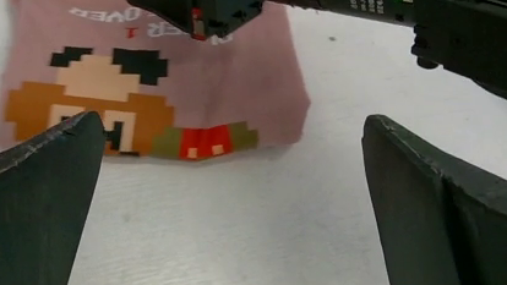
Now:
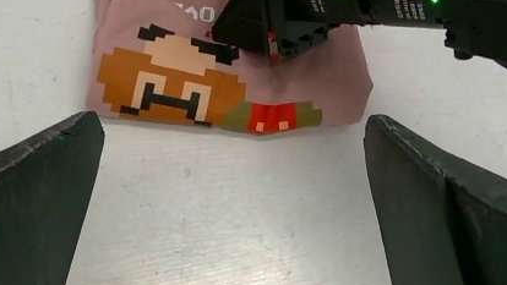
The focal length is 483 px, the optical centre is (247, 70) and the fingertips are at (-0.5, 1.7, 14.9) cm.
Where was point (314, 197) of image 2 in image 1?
[262, 232]
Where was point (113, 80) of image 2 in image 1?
[25, 117]
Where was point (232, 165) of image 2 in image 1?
[166, 199]
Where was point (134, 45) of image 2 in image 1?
[45, 76]
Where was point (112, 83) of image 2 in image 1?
[24, 121]
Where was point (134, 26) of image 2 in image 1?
[52, 52]
